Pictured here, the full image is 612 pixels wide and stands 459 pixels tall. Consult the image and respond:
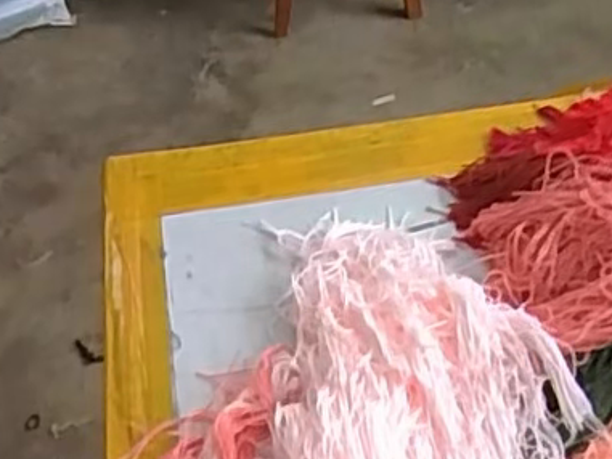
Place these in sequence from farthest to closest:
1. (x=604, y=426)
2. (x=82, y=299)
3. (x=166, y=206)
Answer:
(x=82, y=299)
(x=166, y=206)
(x=604, y=426)

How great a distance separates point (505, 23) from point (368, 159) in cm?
122.4

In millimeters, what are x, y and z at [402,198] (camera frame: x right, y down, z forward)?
(81, -27, 802)

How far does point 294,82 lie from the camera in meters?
1.883

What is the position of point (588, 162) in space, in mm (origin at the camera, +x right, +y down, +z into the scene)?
(218, -52, 734)

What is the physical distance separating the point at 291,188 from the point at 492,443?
293mm

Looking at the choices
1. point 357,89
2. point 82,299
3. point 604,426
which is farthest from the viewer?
point 357,89

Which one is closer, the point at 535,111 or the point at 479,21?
the point at 535,111

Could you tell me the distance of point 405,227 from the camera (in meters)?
0.776

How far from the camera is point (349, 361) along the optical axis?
64.6 centimetres

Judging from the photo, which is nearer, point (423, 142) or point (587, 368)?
point (587, 368)

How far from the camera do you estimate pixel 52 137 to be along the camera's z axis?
186.6 centimetres

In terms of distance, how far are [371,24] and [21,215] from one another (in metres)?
0.808

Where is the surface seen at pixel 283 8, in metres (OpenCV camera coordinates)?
(-0.048, -0.474, 1.991)

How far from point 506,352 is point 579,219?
0.411ft

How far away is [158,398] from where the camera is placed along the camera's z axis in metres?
0.684

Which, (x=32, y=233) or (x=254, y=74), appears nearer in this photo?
(x=32, y=233)

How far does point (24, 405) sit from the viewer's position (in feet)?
4.704

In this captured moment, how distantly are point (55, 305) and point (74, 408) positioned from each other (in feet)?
0.596

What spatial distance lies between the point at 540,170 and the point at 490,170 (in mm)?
45

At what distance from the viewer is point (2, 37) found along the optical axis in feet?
6.652

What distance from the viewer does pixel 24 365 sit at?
4.796ft

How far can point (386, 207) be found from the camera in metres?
0.793
